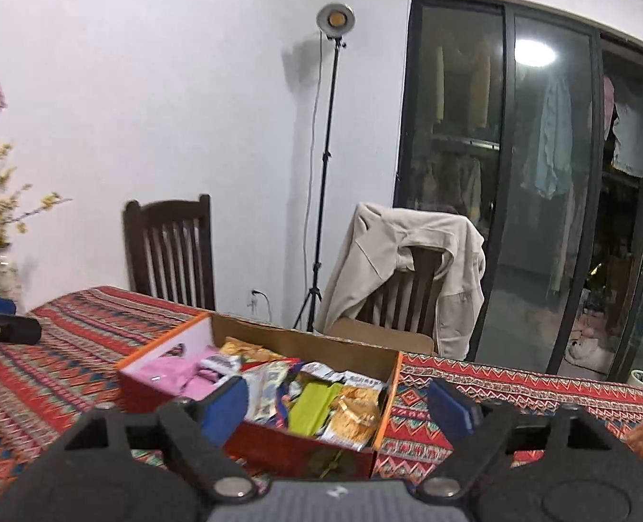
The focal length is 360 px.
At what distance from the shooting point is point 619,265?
2555 millimetres

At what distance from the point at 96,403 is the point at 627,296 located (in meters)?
3.766

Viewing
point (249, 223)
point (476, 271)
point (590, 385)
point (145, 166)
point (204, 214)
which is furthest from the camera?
point (249, 223)

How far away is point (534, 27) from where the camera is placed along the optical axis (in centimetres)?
145.3

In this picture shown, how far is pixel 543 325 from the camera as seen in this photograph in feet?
5.872

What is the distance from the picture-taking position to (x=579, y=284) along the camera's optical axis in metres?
1.608

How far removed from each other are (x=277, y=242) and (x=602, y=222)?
115.94 inches

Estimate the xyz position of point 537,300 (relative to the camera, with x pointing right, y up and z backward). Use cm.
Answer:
(126.5, -20.2, -179.9)

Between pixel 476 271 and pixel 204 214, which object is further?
pixel 204 214

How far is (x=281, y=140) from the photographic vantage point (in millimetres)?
1772

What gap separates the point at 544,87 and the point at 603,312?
2.312 meters

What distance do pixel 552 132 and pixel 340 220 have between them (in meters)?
1.330

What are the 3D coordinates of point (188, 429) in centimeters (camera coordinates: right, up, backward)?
(-3.2, -3.9, -7.4)

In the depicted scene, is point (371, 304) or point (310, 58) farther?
point (310, 58)

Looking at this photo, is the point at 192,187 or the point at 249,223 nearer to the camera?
the point at 192,187

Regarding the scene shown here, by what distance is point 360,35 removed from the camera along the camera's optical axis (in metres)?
1.676

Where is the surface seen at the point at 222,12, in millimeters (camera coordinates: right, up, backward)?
(-385, 967, -1082)

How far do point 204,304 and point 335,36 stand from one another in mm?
1329

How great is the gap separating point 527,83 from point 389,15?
33.84 inches

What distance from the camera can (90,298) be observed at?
0.748 meters

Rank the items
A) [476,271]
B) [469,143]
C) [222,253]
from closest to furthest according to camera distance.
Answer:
[476,271], [222,253], [469,143]

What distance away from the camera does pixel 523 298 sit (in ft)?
6.022

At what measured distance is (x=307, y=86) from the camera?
5.922 feet
